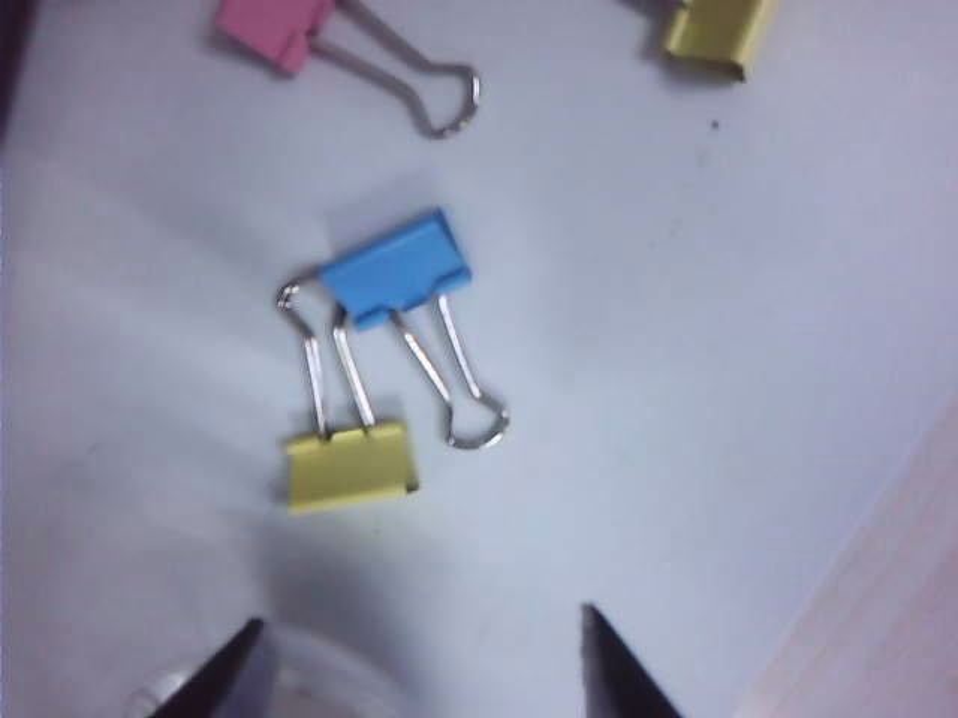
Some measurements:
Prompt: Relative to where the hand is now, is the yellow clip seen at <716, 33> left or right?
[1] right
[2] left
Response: [1] right

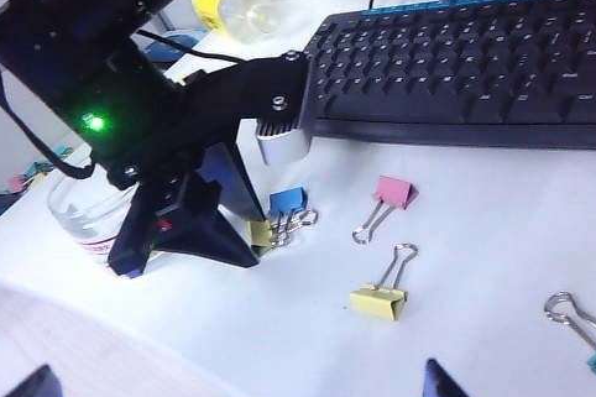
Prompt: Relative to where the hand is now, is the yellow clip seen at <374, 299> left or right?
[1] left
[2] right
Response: [2] right

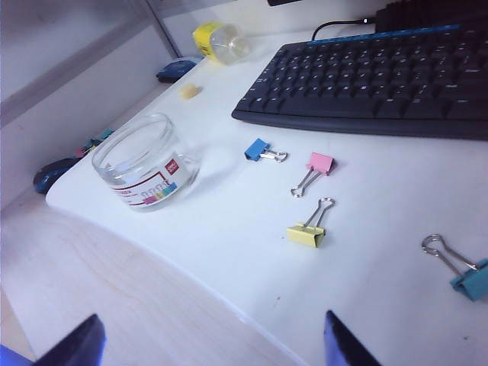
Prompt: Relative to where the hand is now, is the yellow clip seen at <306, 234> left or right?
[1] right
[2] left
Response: [1] right

